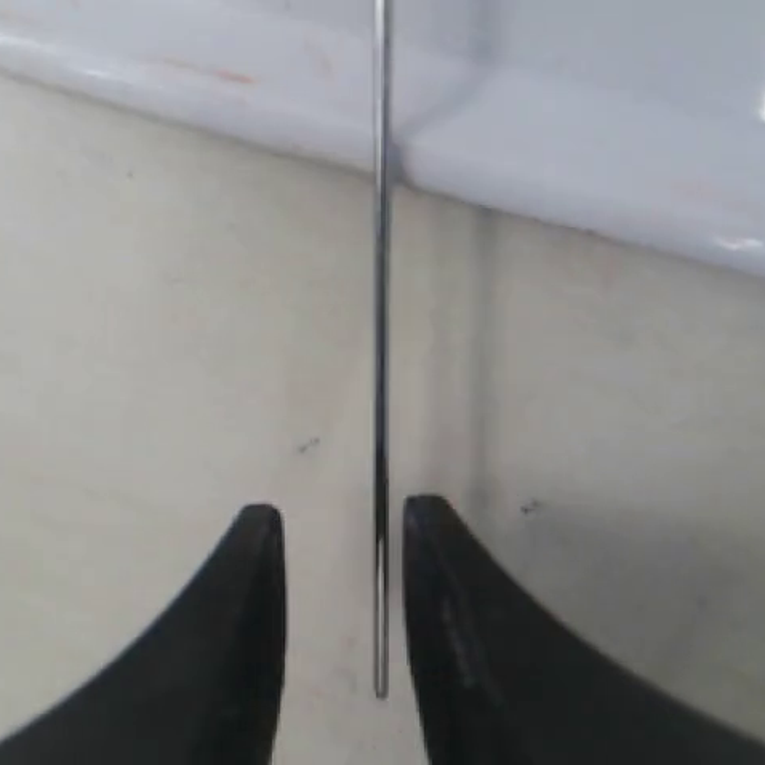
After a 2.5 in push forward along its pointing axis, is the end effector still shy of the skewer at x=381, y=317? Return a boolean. False
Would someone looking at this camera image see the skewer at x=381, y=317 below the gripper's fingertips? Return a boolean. False
